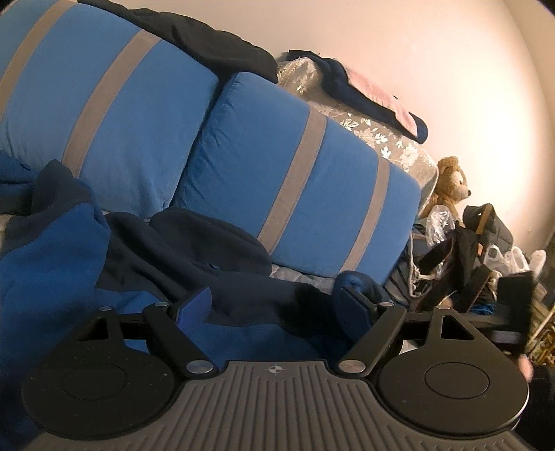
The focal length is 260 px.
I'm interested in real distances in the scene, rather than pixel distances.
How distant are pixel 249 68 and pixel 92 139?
1.008 ft

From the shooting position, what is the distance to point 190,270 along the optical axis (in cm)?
27.4

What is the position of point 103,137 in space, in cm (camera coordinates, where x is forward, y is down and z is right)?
(30.2, -14.3, -26.0)

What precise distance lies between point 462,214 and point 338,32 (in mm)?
1042

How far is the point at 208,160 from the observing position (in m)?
0.41

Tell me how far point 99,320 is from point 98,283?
180 mm

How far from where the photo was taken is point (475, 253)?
0.62 m

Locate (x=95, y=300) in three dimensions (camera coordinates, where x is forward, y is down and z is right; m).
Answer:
(0.190, 0.065, -0.170)

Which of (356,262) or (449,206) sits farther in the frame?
(449,206)

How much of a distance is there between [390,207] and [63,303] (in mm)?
639

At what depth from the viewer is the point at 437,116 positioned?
2.795 feet

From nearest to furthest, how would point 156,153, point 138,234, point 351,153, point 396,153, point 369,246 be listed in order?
1. point 138,234
2. point 156,153
3. point 351,153
4. point 369,246
5. point 396,153

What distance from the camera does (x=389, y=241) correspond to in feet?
1.97

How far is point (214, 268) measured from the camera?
1.033 feet

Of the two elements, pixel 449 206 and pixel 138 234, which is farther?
pixel 449 206

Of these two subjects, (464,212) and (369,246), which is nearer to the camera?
(369,246)

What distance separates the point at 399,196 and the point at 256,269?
0.43m

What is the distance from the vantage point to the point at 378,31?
637 millimetres

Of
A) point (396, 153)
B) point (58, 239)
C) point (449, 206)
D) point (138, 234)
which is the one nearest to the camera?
point (58, 239)

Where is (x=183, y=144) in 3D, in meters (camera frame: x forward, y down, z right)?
(0.389, -0.146, -0.154)

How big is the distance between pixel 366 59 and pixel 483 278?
0.80 meters

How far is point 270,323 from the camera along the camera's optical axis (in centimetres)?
32.8

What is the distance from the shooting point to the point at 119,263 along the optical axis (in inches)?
9.57
